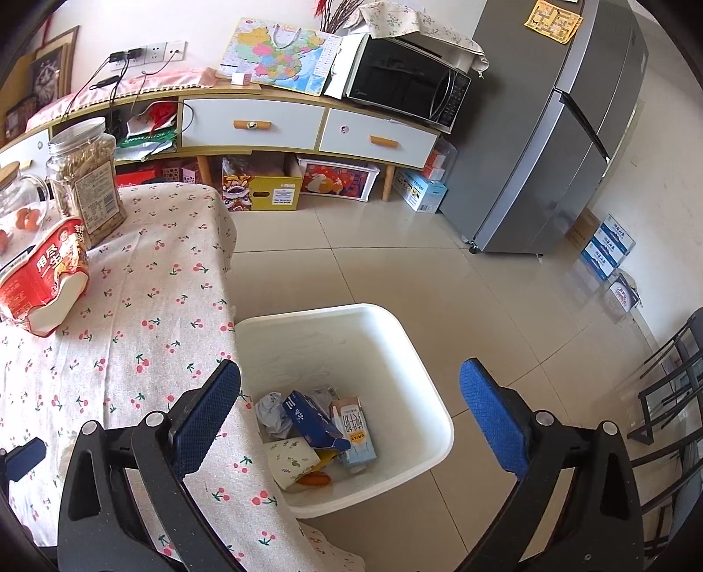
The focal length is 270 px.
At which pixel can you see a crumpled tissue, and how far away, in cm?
[273, 416], 41.4 cm

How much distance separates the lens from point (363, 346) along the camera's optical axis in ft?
1.280

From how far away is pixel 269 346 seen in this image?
329mm

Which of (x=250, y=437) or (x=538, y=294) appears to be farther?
(x=538, y=294)

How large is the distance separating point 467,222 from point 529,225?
0.322m

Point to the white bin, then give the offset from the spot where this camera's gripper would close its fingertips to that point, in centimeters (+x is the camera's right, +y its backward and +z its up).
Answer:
(396, 335), offset (5.6, -21.7, -2.6)

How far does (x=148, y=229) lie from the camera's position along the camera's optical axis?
0.266 m

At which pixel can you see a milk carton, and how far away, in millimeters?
(356, 429), 411 millimeters

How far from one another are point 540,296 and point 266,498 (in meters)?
1.332

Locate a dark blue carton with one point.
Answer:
(312,420)

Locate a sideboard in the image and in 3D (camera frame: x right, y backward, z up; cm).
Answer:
(308, 123), at (-14.6, -78.4, 54.6)

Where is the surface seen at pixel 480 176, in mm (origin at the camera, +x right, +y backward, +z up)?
(545, -990, 470)

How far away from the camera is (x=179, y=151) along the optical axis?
67.4cm

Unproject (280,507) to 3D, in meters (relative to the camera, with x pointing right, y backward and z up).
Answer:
(-0.050, -0.137, -0.153)

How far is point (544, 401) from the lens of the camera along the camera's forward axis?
0.647 metres

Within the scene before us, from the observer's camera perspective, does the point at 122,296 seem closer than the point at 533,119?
Yes

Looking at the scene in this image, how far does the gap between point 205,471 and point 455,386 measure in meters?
0.617

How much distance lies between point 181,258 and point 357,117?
81.3 centimetres

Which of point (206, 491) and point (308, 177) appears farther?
point (308, 177)

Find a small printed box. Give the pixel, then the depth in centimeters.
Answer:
[292, 460], 35.1 centimeters

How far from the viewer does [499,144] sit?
0.865 metres

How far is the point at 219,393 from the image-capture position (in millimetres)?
86

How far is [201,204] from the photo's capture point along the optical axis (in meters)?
0.336
